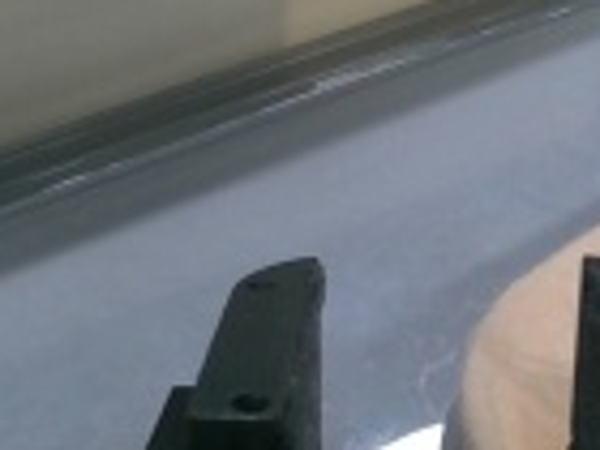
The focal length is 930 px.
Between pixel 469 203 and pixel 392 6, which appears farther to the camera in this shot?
pixel 392 6

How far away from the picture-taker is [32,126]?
16.7cm

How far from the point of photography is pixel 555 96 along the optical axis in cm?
18.3

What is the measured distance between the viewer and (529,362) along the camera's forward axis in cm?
11.8

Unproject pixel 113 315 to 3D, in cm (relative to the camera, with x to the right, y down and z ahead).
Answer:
(-3.0, 1.5, 15.2)

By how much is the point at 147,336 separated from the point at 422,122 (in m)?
0.067

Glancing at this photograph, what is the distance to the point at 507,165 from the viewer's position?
17.3 cm

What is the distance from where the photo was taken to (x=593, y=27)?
0.195 meters

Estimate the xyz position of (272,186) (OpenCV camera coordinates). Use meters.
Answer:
(-0.005, -0.007, 0.168)

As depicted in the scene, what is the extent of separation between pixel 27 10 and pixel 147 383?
2.37 inches

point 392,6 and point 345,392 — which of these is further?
point 392,6

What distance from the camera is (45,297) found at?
0.506ft

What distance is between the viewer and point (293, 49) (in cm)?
18.3

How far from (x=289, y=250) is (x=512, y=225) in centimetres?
4.0

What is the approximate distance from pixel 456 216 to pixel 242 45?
0.051m

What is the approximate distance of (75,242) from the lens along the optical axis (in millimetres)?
161

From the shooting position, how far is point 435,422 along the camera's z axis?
141 mm

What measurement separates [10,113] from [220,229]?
40 mm

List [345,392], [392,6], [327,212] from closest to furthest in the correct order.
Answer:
[345,392] → [327,212] → [392,6]

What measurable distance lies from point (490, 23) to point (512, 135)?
0.098ft

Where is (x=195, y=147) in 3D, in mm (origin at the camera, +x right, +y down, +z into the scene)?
(-19, -14, 173)

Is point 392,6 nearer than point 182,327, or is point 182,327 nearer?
point 182,327

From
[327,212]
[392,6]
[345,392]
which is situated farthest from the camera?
[392,6]
